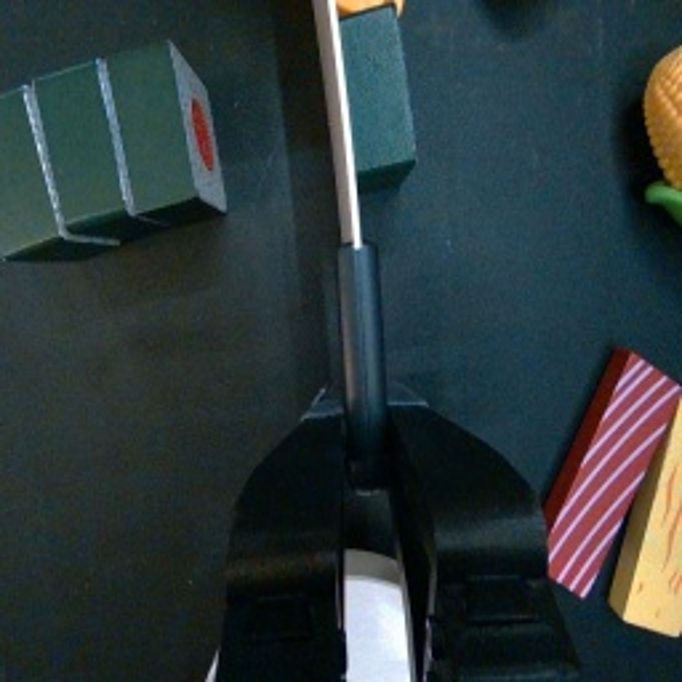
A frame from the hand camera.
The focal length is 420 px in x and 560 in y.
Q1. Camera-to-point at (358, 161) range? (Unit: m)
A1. 0.115 m

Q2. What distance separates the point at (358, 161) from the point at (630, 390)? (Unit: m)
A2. 0.116 m

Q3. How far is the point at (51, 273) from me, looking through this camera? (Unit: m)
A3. 0.155 m

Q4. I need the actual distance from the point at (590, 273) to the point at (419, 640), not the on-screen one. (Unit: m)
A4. 0.117 m

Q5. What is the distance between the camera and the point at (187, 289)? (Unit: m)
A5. 0.154 m

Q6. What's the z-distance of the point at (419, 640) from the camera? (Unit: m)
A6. 0.101 m

